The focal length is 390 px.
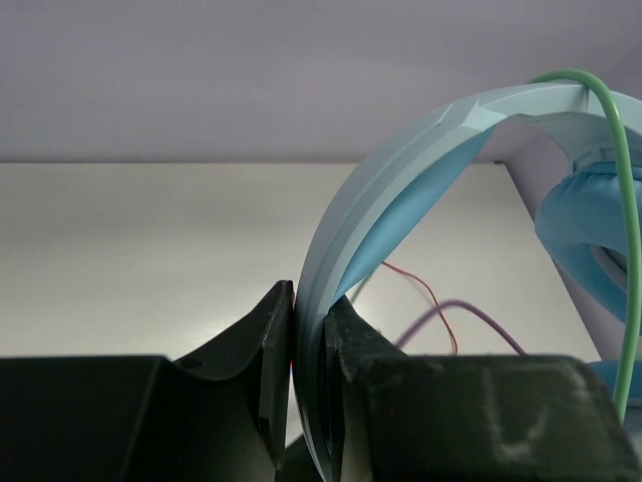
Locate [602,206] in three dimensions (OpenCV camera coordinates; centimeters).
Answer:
(10.1, -1.5, 14.1)

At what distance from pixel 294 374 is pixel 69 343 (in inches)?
17.69

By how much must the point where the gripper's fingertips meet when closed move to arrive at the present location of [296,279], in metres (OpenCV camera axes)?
(-0.035, 0.033, 0.442)

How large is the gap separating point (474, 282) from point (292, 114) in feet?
1.412

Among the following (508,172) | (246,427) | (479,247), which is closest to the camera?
(246,427)

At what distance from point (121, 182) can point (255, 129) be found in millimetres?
209

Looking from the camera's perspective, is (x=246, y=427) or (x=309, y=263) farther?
(x=309, y=263)

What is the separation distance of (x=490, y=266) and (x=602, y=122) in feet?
2.146

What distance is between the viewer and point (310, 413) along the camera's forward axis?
117 mm

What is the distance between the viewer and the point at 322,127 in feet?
2.042

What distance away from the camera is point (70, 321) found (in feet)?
1.531

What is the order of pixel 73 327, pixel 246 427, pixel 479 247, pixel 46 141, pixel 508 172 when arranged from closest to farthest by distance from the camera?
1. pixel 246 427
2. pixel 73 327
3. pixel 46 141
4. pixel 479 247
5. pixel 508 172

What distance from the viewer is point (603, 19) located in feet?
1.824

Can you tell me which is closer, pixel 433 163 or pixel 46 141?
pixel 433 163

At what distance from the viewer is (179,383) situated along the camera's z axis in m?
0.041

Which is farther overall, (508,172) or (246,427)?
(508,172)

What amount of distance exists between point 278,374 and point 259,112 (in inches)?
20.55

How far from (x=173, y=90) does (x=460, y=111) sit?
46.5cm

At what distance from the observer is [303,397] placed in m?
0.117

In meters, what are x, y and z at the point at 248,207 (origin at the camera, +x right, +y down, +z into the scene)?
(-0.119, -0.062, 0.620)

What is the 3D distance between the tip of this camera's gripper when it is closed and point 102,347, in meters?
0.422

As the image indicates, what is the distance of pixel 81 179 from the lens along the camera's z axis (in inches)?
21.60

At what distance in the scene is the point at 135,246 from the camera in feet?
1.750

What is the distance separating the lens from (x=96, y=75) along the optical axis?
0.443 m

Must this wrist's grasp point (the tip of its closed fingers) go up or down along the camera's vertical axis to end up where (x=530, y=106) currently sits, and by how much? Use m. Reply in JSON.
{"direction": "up", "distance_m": 0.058}

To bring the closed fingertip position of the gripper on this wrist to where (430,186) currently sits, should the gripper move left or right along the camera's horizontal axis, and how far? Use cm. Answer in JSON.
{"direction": "right", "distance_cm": 3.9}

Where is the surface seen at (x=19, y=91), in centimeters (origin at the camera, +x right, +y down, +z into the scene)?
(-34.3, -17.4, 43.8)
